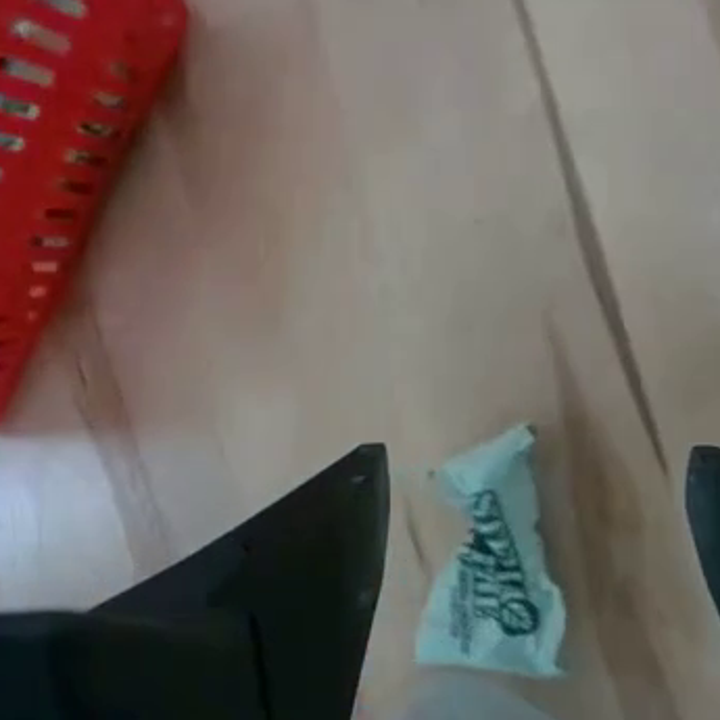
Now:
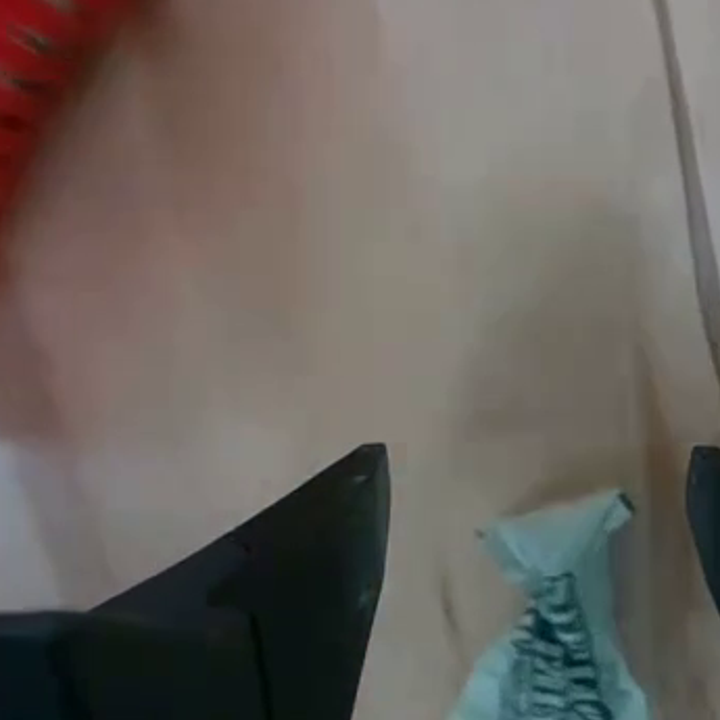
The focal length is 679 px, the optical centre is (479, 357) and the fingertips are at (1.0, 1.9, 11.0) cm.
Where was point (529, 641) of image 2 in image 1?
[469, 554]
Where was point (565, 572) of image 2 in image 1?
[488, 489]
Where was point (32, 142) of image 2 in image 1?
[99, 199]
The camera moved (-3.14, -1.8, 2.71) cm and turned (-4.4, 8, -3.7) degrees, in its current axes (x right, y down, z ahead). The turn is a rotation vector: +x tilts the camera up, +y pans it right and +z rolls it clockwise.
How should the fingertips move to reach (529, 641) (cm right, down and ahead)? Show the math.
In image 1: (469, 554)
Lens distortion: small
Corrected for the turn = (469, 554) rotated by (4.4, -8, 3.7) degrees = (363, 497)
Shift in x = 363 - 529 = -166 px
Pixels from centre = 363 - 479 = -116 px
Depth = (focal length * move right - pixels from centre * move ahead) / shift = (679 * (-3.14) - (-116) * 2.71) / (-166) = (-2132.06 - (-314.36)) / (-166) = -1817.7 / (-166) = 11.0 cm
Right of the camera = (x - centre x) * depth / focal length = (529 - 479) * 11.0 / 679 = 0.8 cm
Down from the camera = (y - centre y) * depth / focal length = (641 - 357) * 11.0 / 679 = 4.6 cm
Offset = (right, down, depth) - fingertips = (0.8, 4.6, 11.0) - (1.0, 1.9, 11.0) = (-0.2, 2.7, 0.0) cm
Is that point where the fingertips would close? no
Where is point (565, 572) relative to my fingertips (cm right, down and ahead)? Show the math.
In image 1: (488, 489)
Lens distortion: small
Corrected for the turn = (488, 489) rotated by (4.4, -8, 3.7) degrees = (386, 434)
Shift in x = 386 - 565 = -179 px
Pixels from centre = 386 - 479 = -93 px
Depth = (focal length * move right - pixels from centre * move ahead) / shift = (679 * (-3.14) - (-93) * 2.71) / (-179) = (-2132.06 - (-252.03)) / (-179) = -1880.03 / (-179) = 10.5 cm
Right of the camera = (x - centre x) * depth / focal length = (565 - 479) * 10.5 / 679 = 1.3 cm
Down from the camera = (y - centre y) * depth / focal length = (572 - 357) * 10.5 / 679 = 3.3 cm
Offset = (right, down, depth) - fingertips = (1.3, 3.3, 10.5) - (1.0, 1.9, 11.0) = (0.3, 1.4, -0.5) cm
Is that point where the fingertips would close? maybe
